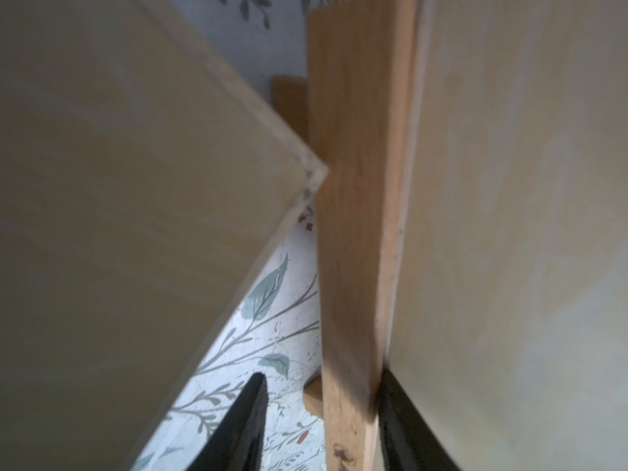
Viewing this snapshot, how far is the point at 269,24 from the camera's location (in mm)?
83

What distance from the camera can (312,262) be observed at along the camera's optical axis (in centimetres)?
12.8

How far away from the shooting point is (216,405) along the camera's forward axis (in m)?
0.13

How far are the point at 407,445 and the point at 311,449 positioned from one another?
16.3cm

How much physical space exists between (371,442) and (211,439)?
60mm

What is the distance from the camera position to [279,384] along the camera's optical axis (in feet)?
0.48

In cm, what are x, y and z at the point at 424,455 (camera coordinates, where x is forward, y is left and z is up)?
(6.0, -2.5, -4.7)

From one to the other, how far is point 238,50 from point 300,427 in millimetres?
194

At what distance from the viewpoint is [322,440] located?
198mm

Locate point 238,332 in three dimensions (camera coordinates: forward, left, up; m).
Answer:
(0.118, 0.033, -0.040)

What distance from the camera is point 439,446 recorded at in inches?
2.44

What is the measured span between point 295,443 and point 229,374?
0.09 m

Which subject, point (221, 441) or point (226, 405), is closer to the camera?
point (221, 441)

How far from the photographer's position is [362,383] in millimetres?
81

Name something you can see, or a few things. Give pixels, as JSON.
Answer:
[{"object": "easel leg", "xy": [351, 204]}]

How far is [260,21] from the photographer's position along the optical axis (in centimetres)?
8.1
